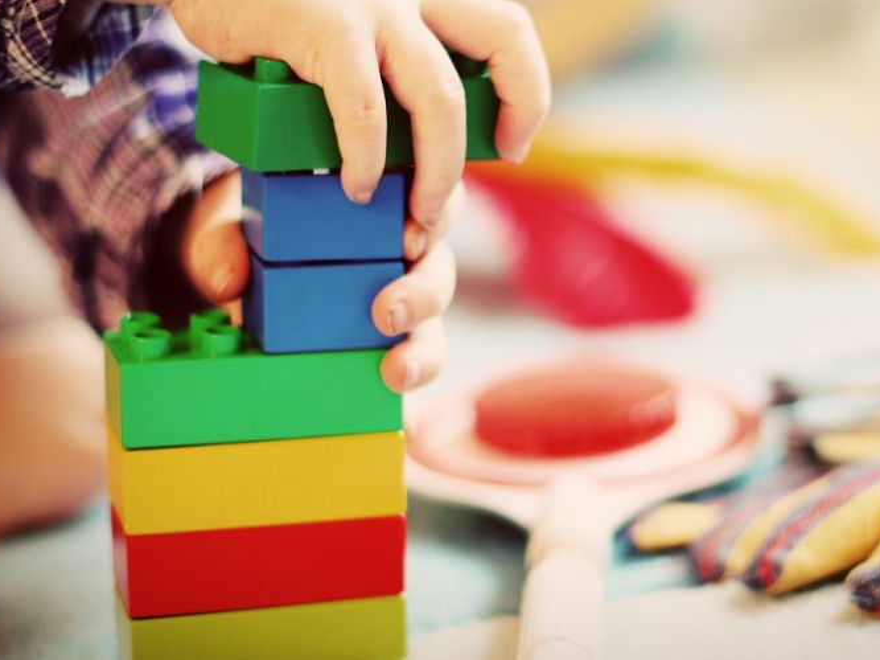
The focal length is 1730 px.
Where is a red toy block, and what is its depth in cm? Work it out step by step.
Pixel: (256, 565)
Opposite edges: (116, 576), (402, 557)
Size in pixels = √((402 - 116)² + (576 - 557)²) = 287 px
Actual size ≈ 6.2 cm
Depth = focal length · actual size / size in pixels = 1730 · 6.2 / 287 = 37.4 cm
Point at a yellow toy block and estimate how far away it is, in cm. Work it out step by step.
Pixel: (258, 482)
Opposite edges: (110, 490), (403, 474)
Size in pixels = √((403 - 110)² + (490 - 474)²) = 293 px
Actual size ≈ 6.4 cm
Depth = focal length · actual size / size in pixels = 1730 · 6.4 / 293 = 37.8 cm
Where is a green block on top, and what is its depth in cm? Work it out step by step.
Pixel: (305, 123)
Opposite edges: (197, 115), (496, 121)
Size in pixels = √((496 - 197)² + (121 - 115)²) = 299 px
Actual size ≈ 6.2 cm
Depth = focal length · actual size / size in pixels = 1730 · 6.2 / 299 = 35.9 cm
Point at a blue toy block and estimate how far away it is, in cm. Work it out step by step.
Pixel: (321, 218)
Opposite edges: (245, 212), (403, 225)
Size in pixels = √((403 - 245)² + (225 - 212)²) = 159 px
Actual size ≈ 3.4 cm
Depth = focal length · actual size / size in pixels = 1730 · 3.4 / 159 = 37.0 cm
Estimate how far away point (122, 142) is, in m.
0.49
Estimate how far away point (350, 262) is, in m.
0.37
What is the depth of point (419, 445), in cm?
49.5
